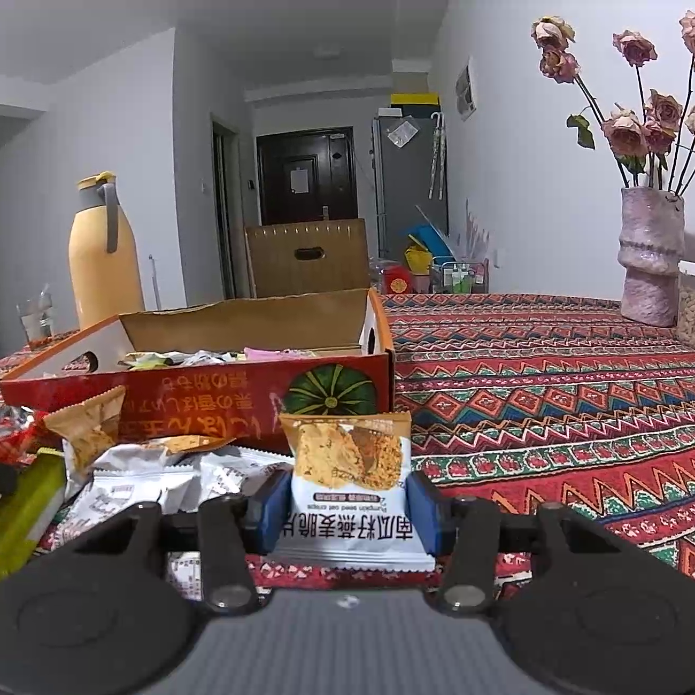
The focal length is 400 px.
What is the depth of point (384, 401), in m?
0.25
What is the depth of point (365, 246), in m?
1.28
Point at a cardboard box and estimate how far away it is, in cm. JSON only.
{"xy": [304, 256], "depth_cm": 127.6}
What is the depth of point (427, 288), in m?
2.27
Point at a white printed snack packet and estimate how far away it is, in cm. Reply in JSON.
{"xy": [349, 519], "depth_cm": 12.0}
